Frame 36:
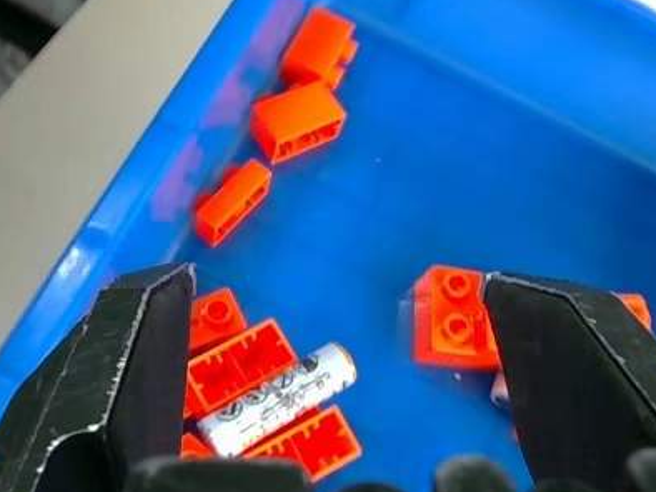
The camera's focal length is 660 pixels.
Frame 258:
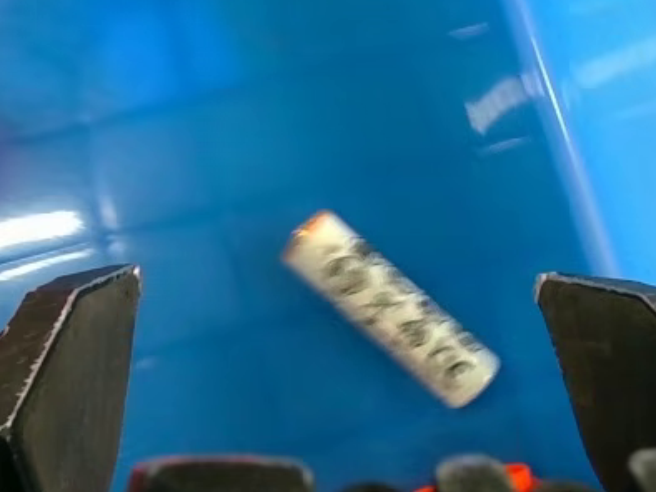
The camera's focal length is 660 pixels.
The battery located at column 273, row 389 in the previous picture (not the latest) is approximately 1.3 cm in width.
